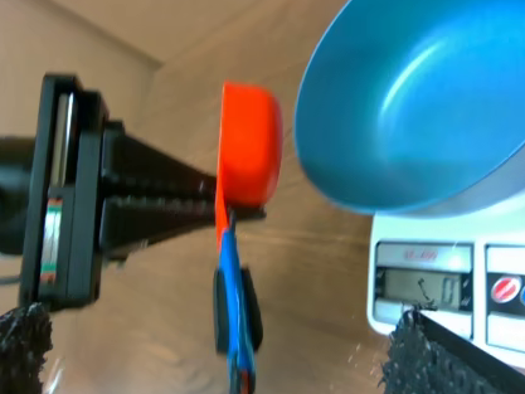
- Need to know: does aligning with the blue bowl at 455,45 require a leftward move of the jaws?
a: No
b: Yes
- a
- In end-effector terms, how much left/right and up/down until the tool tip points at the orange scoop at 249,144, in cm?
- 1.1 cm to the right / 1.1 cm up
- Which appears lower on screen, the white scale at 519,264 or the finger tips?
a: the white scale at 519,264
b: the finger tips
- b
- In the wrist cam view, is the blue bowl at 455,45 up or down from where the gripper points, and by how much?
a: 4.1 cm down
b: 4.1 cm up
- b
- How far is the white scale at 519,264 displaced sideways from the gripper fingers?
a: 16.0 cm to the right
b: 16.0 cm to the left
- a
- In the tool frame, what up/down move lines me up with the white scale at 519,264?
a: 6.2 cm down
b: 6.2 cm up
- a
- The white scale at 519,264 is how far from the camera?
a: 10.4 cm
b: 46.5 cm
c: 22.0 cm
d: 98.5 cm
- c
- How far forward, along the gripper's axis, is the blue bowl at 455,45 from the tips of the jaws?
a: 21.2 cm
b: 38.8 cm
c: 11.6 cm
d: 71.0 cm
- a
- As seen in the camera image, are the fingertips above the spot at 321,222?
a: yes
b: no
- b
